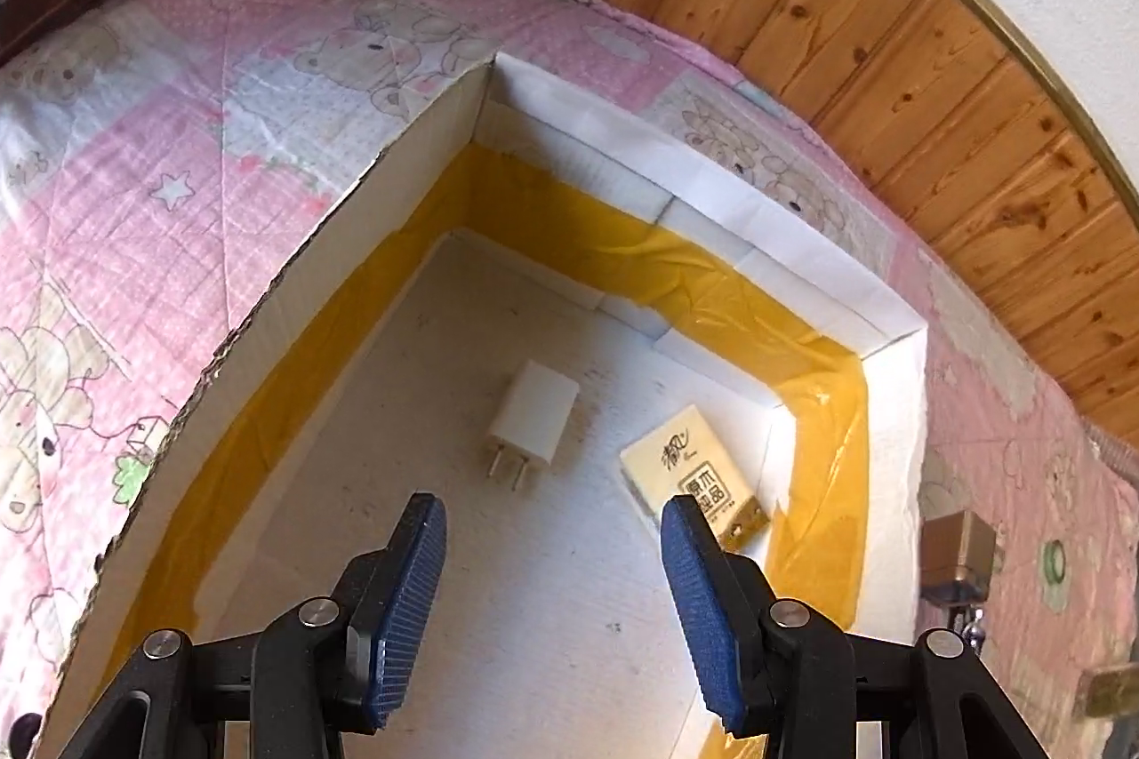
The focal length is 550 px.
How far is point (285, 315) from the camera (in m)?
0.142
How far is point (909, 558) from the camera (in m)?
0.158
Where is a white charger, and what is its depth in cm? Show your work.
Pixel: (533, 415)
Opposite edges: (498, 412), (558, 442)
Apparent size = sqrt((558 - 498)**2 + (442 - 412)**2) = 67 px
Physical size ~ 3.0 cm
Distance from the camera = focal length * physical size / apparent size = 550 * 3.0 / 67 = 24.6 cm
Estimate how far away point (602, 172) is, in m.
0.217
